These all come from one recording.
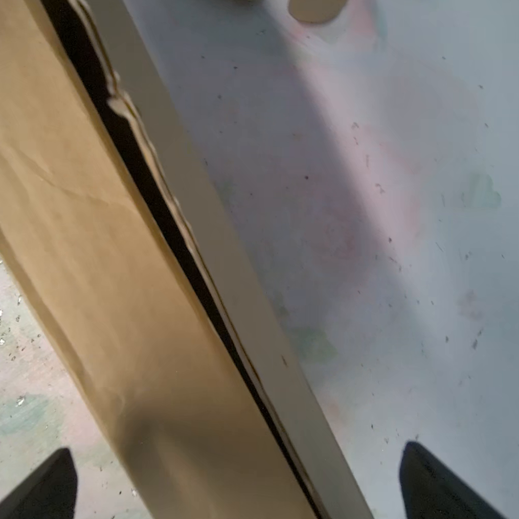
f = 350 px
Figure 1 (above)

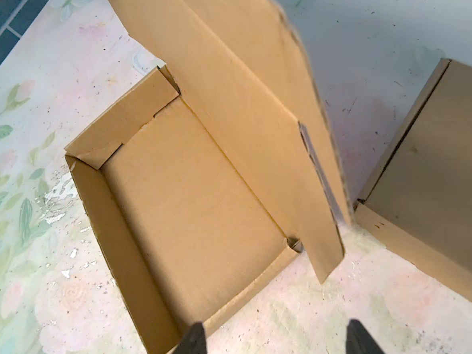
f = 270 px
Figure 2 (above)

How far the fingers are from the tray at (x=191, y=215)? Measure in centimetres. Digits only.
26.4
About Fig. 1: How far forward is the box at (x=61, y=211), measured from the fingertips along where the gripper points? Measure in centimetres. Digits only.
4.0
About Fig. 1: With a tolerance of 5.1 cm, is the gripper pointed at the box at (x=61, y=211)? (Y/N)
N.
